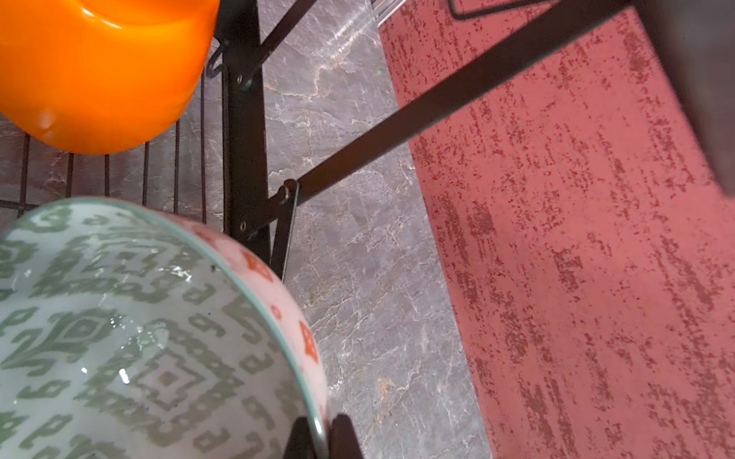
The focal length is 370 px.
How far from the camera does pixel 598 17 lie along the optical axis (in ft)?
0.333

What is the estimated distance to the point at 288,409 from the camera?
0.125 meters

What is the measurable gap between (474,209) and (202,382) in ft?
1.376

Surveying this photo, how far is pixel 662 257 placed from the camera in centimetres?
38.7

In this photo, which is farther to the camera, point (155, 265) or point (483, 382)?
point (483, 382)

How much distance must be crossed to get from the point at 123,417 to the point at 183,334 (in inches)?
1.46

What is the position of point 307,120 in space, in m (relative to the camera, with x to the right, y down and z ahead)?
(-0.059, -0.098, 0.351)

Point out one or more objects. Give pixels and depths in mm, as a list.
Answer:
- orange bowl (72, 29): 127 mm
- green-patterned bowl (135, 380): 135 mm

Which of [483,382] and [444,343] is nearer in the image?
[444,343]

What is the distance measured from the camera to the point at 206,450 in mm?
134

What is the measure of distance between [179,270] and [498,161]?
427mm

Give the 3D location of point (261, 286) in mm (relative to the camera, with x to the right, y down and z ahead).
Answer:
(-24, 12, 81)

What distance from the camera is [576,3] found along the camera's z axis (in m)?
0.105

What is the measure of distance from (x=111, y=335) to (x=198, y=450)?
0.172ft

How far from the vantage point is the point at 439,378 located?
0.389 meters

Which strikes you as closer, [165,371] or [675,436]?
[165,371]

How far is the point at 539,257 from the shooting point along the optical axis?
45.3 centimetres

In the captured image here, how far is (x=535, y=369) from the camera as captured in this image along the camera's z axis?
45.8 cm
